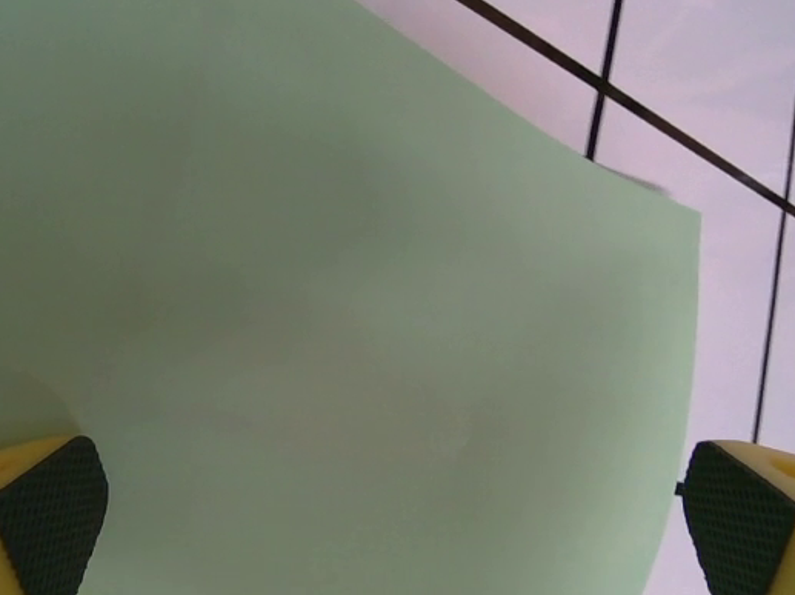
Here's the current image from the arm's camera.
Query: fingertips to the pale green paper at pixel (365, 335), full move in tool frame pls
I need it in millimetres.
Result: 6 millimetres left / 1 millimetre up / 33 millimetres forward
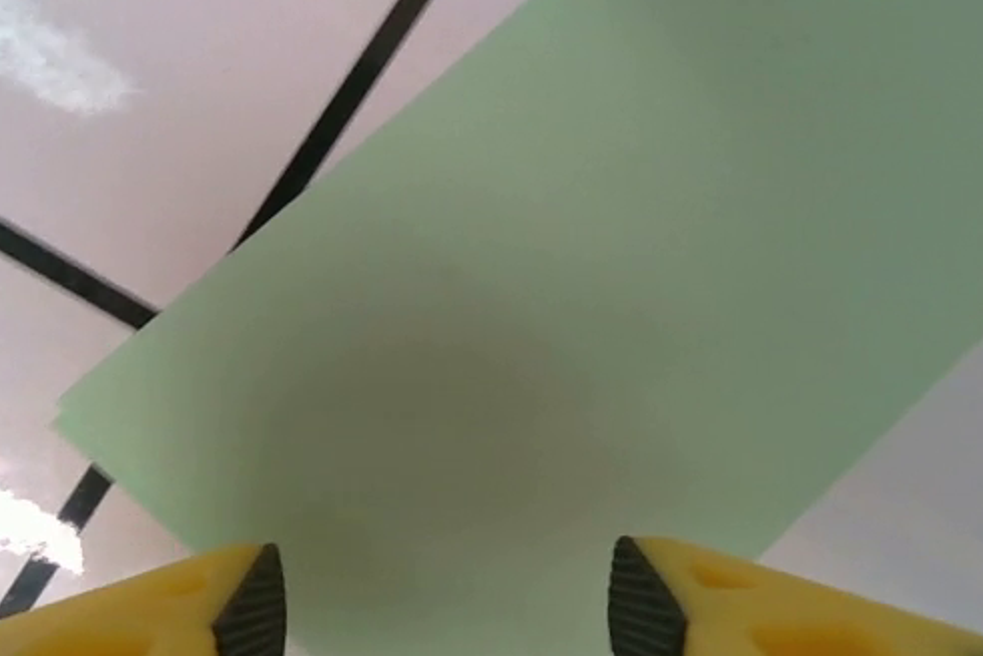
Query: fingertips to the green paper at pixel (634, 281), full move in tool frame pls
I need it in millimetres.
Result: 30 millimetres right / 18 millimetres up / 44 millimetres forward
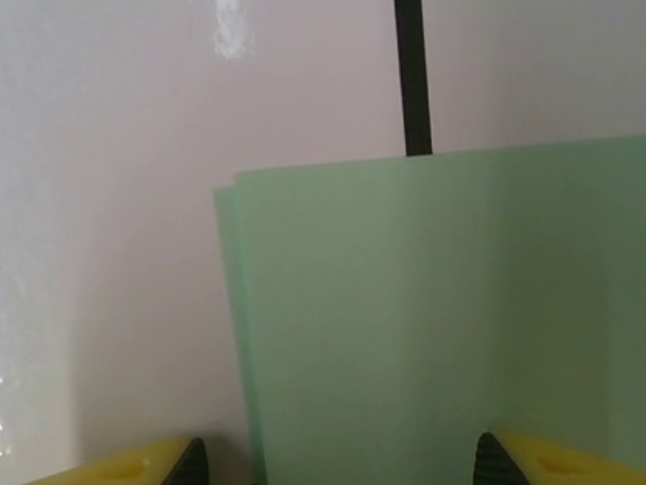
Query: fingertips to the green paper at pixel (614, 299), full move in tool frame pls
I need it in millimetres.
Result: 44 millimetres right / 20 millimetres up / 17 millimetres forward
